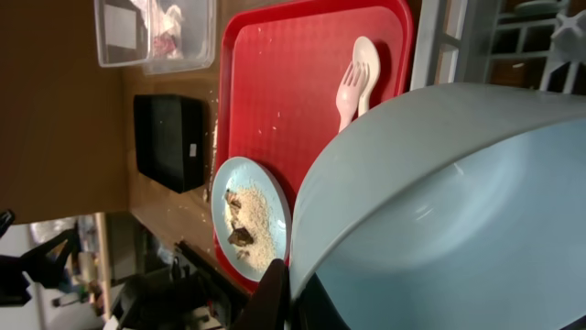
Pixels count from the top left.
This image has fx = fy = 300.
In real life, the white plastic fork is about 5.8 centimetres long.
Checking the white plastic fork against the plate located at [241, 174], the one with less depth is the white plastic fork.
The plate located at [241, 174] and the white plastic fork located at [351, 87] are 22.9 centimetres apart.
